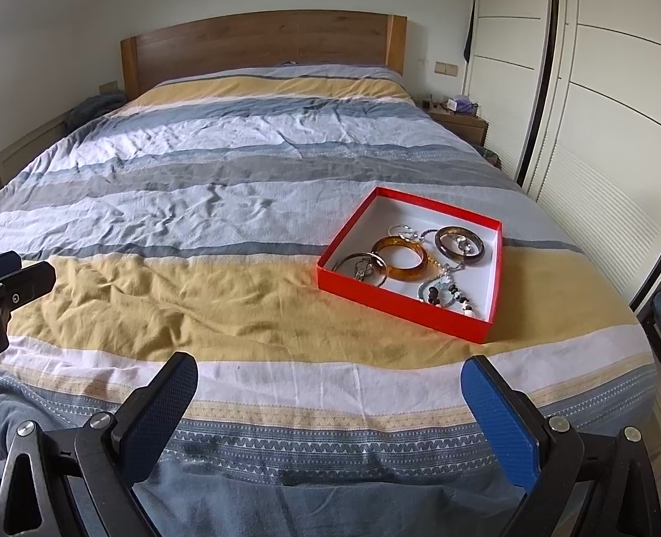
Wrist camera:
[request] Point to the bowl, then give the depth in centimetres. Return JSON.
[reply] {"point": null, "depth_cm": null}
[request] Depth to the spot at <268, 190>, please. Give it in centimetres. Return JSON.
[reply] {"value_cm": 53.0}
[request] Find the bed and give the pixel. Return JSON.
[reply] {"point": [232, 205]}
